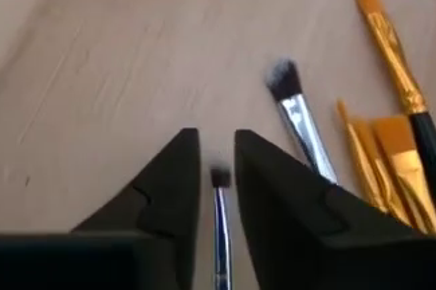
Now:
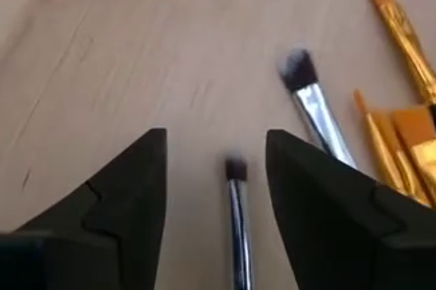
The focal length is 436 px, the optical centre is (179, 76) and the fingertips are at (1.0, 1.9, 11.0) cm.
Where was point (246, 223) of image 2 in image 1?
[228, 227]
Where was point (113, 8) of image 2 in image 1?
[108, 19]
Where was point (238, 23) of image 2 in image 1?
[228, 33]
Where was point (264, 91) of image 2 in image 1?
[252, 101]
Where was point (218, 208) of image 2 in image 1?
[204, 212]
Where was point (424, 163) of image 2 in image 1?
[402, 171]
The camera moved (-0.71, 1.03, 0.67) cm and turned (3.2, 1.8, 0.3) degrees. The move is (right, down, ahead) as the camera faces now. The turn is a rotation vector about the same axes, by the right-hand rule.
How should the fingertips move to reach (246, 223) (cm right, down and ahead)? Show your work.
Same point in image 1: (228, 227)
Lens distortion: small
With the camera's turn undone = (228, 227) rotated by (-3.2, -1.8, -0.3) degrees = (216, 254)
Parallax in y = 254 - 223 = 31 px
Pixels from centre = 254 - 76 = 178 px
Depth = (focal length * move down - pixels from centre * move ahead) / parallax = (436 * 1.03 - 178 * 0.67) / 31 = (449.08 - 119.26) / 31 = 329.82 / 31 = 10.6 cm
Right of the camera = (x - centre x) * depth / focal length = (246 - 179) * 10.6 / 436 = 1.6 cm
Down from the camera = (y - centre y) * depth / focal length = (223 - 76) * 10.6 / 436 = 3.6 cm
From the fingertips = (right, down, depth) - fingertips = (1.6, 3.6, 10.6) - (1.0, 1.9, 11.0) = (0.6, 1.7, -0.4) cm
If I closed now, would that point be between the fingertips? maybe
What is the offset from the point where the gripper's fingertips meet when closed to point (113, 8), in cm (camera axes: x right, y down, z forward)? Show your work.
Same point in image 1: (108, 19)
Lens distortion: small
With the camera's turn undone = (108, 19) rotated by (-3.2, -1.8, -0.3) degrees = (94, 44)
Parallax in y = 44 - 8 = 36 px
Pixels from centre = 44 - 76 = -32 px
Depth = (focal length * move down - pixels from centre * move ahead) / parallax = (436 * 1.03 - (-32) * 0.67) / 36 = (449.08 - (-21.44)) / 36 = 470.52 / 36 = 13.1 cm
Right of the camera = (x - centre x) * depth / focal length = (113 - 179) * 13.1 / 436 = -2.0 cm
Down from the camera = (y - centre y) * depth / focal length = (8 - 76) * 13.1 / 436 = -2.0 cm
From the fingertips = (right, down, depth) - fingertips = (-2.0, -2.0, 13.1) - (1.0, 1.9, 11.0) = (-3.0, -3.9, 2.1) cm
If I closed now, would that point be between the fingertips? no
